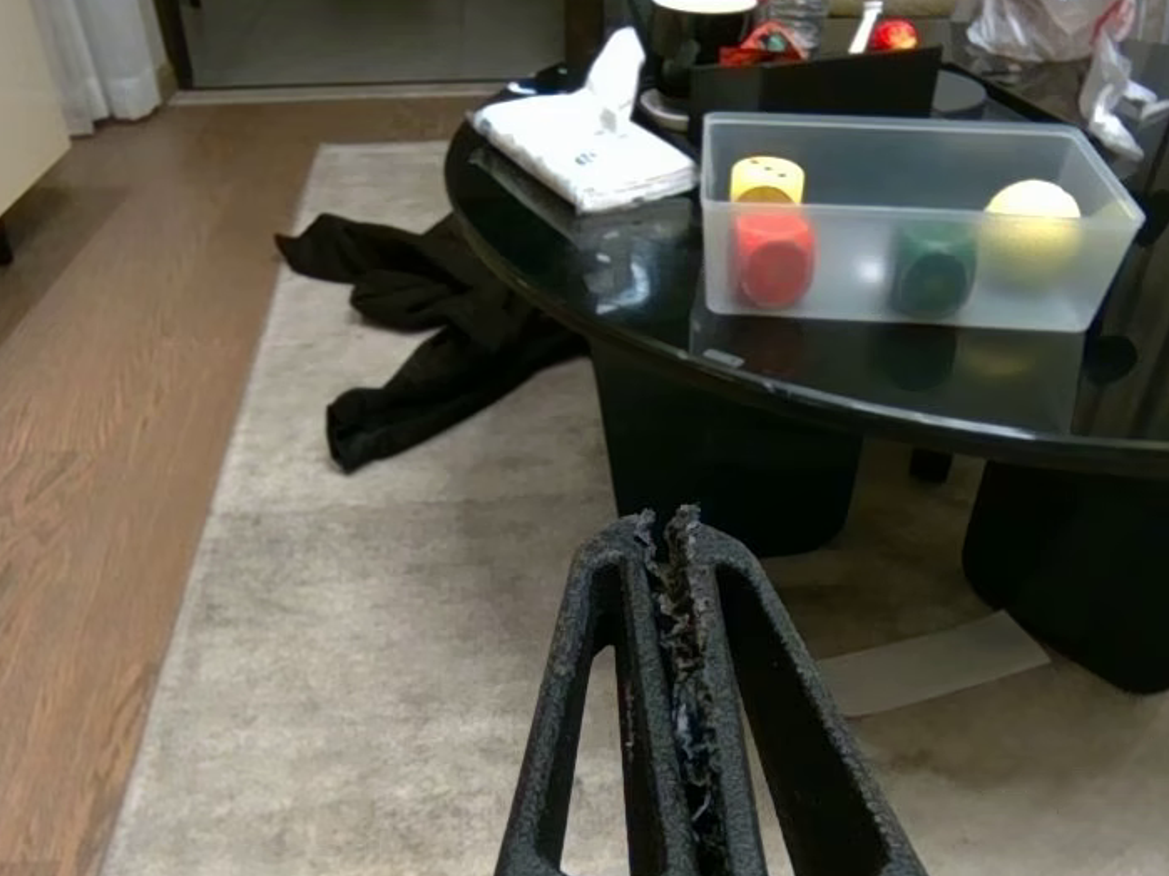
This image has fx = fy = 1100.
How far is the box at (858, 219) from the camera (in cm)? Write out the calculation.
Real span ≈ 24.8 cm
Edges: (702, 214), (1135, 230)
Span in pixels = √((1135 − 702)² + (230 − 214)²) = 433 px
Distance from the camera = focal length × real span ÷ span in pixels = 1100 × 24.8 ÷ 433 = 63.0 cm
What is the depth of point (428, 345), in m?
1.448
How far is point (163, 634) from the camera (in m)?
1.087
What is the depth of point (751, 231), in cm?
66.1
